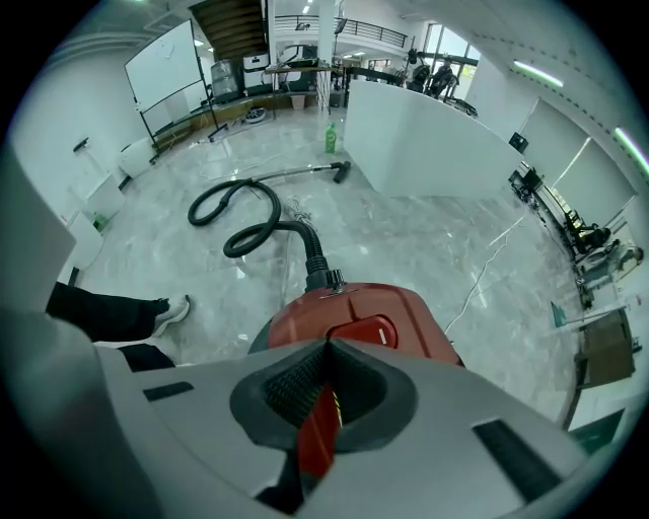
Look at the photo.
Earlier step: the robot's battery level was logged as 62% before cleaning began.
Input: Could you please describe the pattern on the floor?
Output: The floor is a glossy pale grey with a marble-like pattern of lighter streaks.
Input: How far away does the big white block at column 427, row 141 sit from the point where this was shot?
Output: Estimated at 55.8 cm.
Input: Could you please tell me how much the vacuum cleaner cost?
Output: I'm afraid the photo can't show what the vacuum cleaner cost, so I can't tell.
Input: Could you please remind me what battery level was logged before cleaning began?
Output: The battery level logged before cleaning began was 62%.
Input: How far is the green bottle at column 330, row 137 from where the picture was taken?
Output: It's 101.6 cm away.
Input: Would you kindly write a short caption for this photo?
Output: A wide-angle view of a red vacuum cleaner with its black hose stretched across the shiny floor of a bright room.
